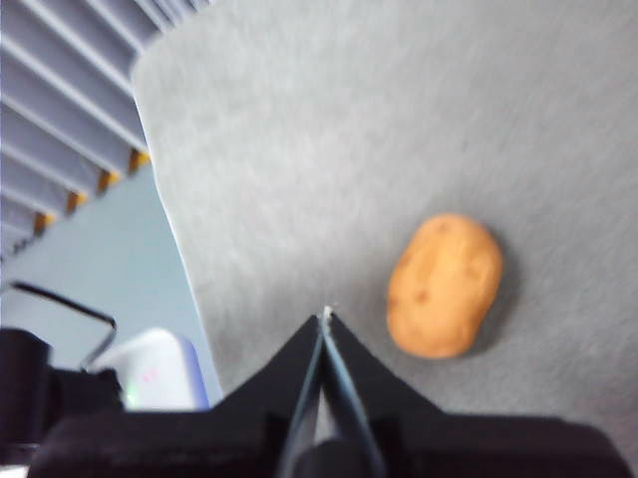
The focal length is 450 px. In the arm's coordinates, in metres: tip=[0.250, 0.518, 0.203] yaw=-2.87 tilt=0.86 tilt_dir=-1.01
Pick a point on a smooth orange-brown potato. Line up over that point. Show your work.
Smooth orange-brown potato: at (446, 276)
Where the gripper would land: (411, 392)
Error right in the picture ≈ 0.032 m
Error up in the picture ≈ 0.056 m
Picture right, in the arm's axes = (cos(yaw), sin(yaw)) = (cos(-2.87), sin(-2.87)) = (-0.963, -0.268)
Picture up, in the arm's axes = (-sin(yaw), cos(yaw)) = (0.268, -0.963)
Move = error right × picture right + error up × picture up = 0.032 × (-0.963, -0.268) + 0.056 × (0.268, -0.963) = (-0.016, -0.063) m
Target = tip + move = (0.250, 0.518) + (-0.016, -0.063) = (0.234, 0.455) m
Length of the move = √((-0.016)² + (-0.063)²) = 0.065 m
Already lined up (within 0.02 m)? 0.065 ≥ 0.02, so no
